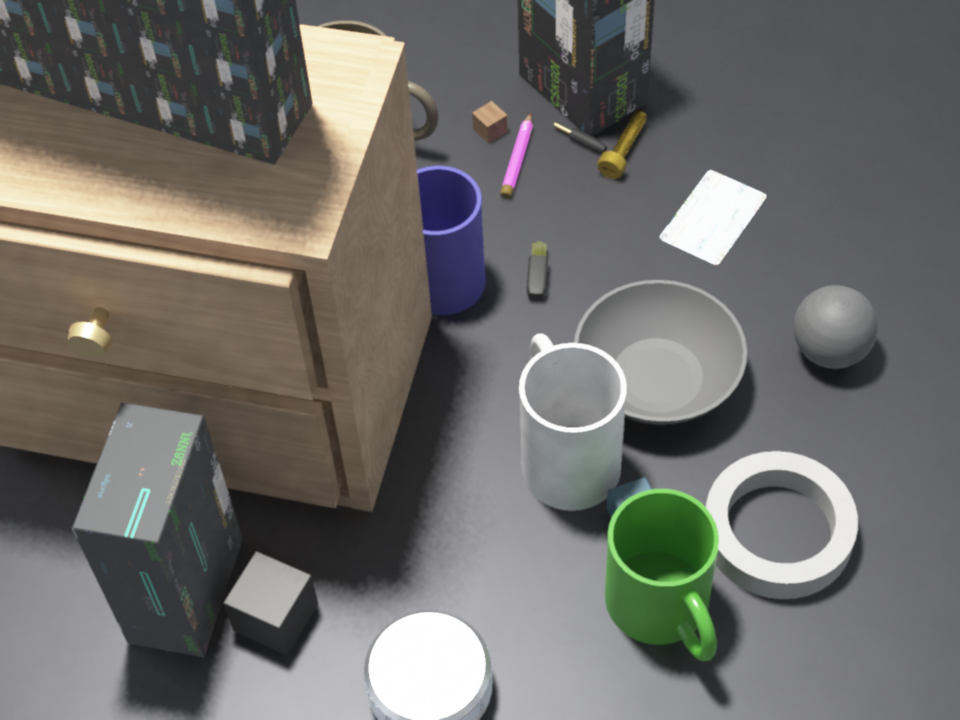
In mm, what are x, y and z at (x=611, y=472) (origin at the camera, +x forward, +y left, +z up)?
(1195, -94, -80)

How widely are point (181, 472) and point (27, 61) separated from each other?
27.2 cm

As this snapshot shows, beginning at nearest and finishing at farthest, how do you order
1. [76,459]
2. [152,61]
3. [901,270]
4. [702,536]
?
[152,61], [702,536], [76,459], [901,270]

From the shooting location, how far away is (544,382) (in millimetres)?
1192

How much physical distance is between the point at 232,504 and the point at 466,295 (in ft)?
0.806

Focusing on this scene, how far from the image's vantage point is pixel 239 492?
4.045 feet

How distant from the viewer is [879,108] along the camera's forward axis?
1427mm

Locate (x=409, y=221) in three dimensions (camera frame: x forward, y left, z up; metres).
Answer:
(1.178, 0.050, 0.098)

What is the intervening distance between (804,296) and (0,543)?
2.100ft

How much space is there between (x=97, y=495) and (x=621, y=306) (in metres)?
0.442

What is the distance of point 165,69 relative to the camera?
983 millimetres

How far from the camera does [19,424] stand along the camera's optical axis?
3.968 ft

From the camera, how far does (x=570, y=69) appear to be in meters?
1.380

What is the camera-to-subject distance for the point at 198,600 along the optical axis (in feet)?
3.687

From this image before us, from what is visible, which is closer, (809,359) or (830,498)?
(830,498)

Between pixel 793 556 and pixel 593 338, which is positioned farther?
pixel 593 338

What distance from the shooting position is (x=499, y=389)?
1.277 metres
